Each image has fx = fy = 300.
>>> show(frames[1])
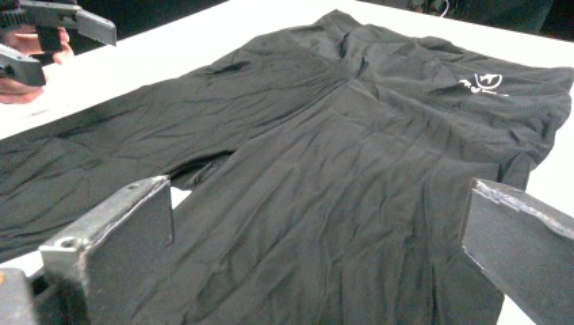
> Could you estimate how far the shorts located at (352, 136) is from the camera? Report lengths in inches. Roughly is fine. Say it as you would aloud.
Ten inches
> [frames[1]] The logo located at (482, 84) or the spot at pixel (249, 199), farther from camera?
The logo located at (482, 84)
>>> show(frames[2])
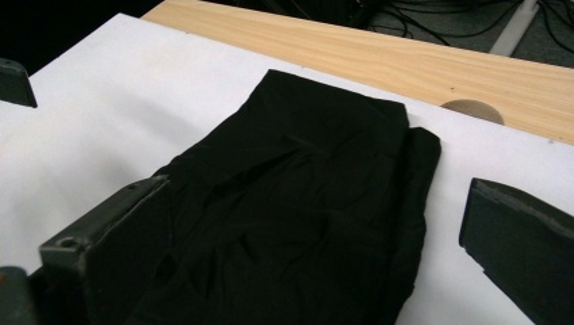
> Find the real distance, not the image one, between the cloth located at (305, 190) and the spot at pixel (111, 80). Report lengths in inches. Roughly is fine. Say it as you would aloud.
Thirteen inches
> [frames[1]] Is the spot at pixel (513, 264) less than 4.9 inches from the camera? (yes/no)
Yes
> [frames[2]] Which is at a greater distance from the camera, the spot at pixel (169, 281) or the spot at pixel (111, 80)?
The spot at pixel (111, 80)
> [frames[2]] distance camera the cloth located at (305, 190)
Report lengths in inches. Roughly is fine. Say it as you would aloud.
Seven inches
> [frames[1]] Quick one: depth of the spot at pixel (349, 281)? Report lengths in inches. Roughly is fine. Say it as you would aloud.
Six inches
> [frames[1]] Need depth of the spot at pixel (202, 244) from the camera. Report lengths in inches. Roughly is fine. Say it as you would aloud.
Seven inches
